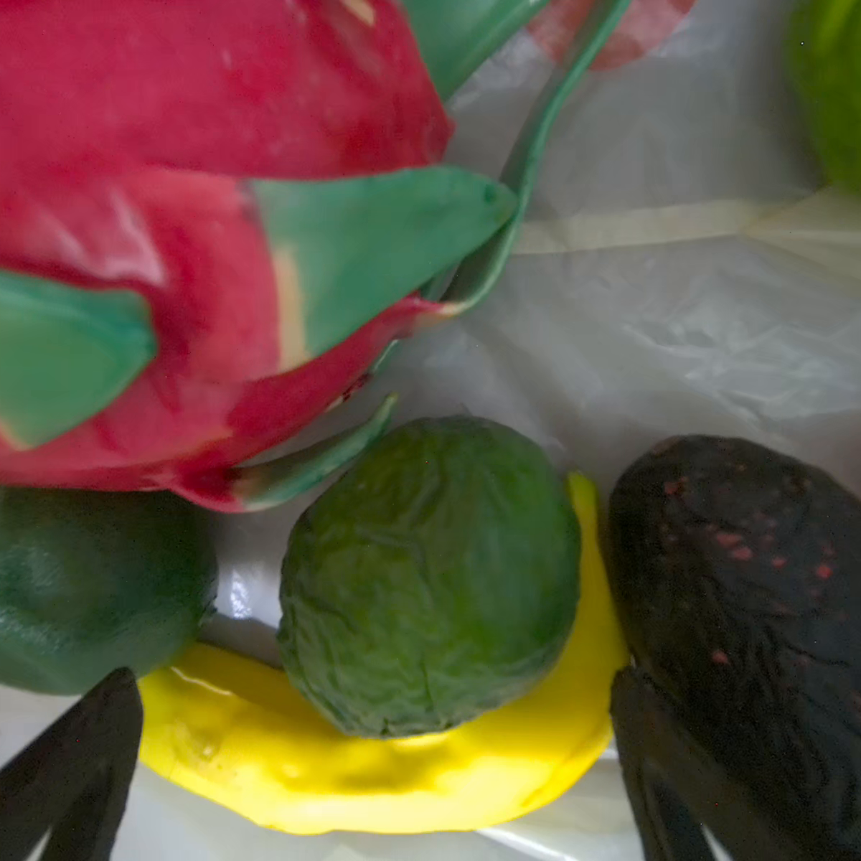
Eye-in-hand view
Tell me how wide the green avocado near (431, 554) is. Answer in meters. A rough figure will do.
0.06 m.
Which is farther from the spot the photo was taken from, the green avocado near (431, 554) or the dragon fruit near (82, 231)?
The green avocado.
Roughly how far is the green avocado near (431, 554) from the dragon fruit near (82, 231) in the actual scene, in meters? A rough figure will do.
0.07 m.
